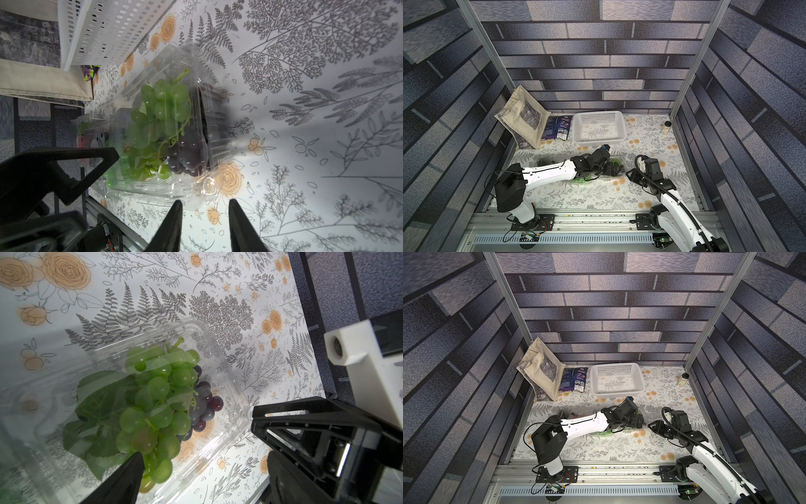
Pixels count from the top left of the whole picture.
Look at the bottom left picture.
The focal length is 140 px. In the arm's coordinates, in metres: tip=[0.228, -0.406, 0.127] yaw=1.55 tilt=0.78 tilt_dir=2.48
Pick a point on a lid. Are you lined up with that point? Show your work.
Lid: at (191, 330)
Where the gripper would land if lowered straight down: (162, 428)
Offset right in the picture: about 0.040 m
Offset up in the picture: about 0.136 m
Picture right, in the arm's axes = (cos(yaw), sin(yaw)) = (cos(1.55), sin(1.55)) = (0.021, 1.000)
Picture up, in the arm's axes = (-sin(yaw), cos(yaw)) = (-1.000, 0.021)
Move = offset right * picture right + offset up * picture up = 0.040 * (0.021, 1.000) + 0.136 * (-1.000, 0.021) = (-0.135, 0.043) m
New position = tip + move = (0.228, -0.406) + (-0.135, 0.043) = (0.093, -0.363) m
Length of the move = sqrt((-0.135)^2 + 0.043^2) = 0.142 m
Lined up (within 0.02 m)? 0.142 >= 0.02, so no
